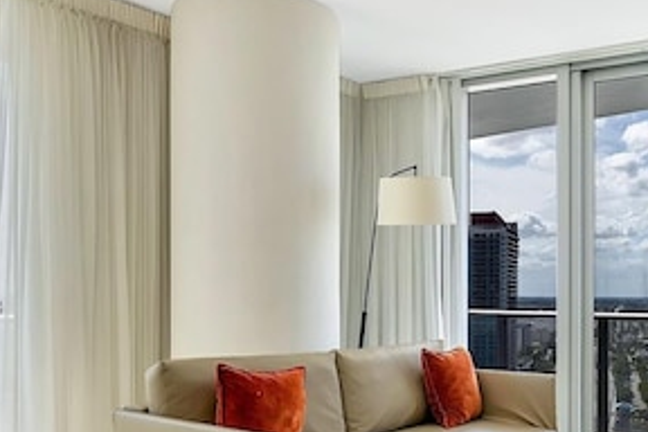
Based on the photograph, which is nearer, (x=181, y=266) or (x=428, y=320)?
(x=181, y=266)

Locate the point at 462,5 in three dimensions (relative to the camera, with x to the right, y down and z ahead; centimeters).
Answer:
(76, -112, 398)

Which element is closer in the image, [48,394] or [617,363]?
[48,394]

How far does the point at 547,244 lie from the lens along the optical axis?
192 inches

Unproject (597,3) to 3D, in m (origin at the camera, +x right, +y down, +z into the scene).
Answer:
(1.46, -1.12, 3.82)

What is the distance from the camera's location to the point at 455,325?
507 cm

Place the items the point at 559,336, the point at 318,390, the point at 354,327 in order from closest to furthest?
the point at 318,390, the point at 559,336, the point at 354,327

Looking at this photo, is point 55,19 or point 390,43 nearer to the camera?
point 55,19

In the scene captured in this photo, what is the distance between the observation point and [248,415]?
8.99ft

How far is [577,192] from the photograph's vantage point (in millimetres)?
4705

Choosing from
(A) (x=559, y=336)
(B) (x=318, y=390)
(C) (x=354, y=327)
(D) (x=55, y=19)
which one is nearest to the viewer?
(B) (x=318, y=390)

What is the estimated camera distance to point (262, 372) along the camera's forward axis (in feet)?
10.0

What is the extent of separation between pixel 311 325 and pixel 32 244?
139 cm

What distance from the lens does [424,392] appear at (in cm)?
371

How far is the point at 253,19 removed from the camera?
151 inches

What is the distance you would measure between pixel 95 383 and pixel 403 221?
6.18 feet

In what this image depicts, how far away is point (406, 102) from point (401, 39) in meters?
0.88

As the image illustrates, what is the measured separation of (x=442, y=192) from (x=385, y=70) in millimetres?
1338

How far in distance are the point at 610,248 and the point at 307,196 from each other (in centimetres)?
210

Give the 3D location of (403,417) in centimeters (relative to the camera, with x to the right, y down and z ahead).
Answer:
(41, 102, 353)

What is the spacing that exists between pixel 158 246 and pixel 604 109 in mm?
2972

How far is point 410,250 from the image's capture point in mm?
5216

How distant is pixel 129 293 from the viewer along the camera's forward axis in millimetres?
4047
